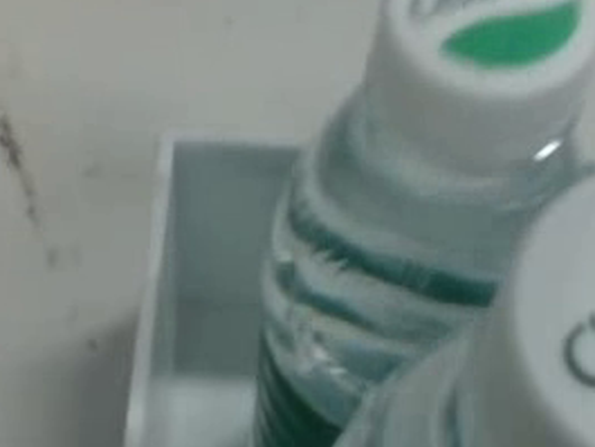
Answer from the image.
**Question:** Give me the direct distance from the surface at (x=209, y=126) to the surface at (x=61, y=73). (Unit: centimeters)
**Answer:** 5.0 cm

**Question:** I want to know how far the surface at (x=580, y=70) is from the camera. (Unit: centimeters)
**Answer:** 19.7 cm

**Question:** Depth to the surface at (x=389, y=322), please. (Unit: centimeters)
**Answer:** 23.2 cm

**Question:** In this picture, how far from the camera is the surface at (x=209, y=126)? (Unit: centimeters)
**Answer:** 41.7 cm

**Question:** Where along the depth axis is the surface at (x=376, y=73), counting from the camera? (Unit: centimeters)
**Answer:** 20.8 cm

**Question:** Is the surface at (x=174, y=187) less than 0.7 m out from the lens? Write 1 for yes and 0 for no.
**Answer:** 1

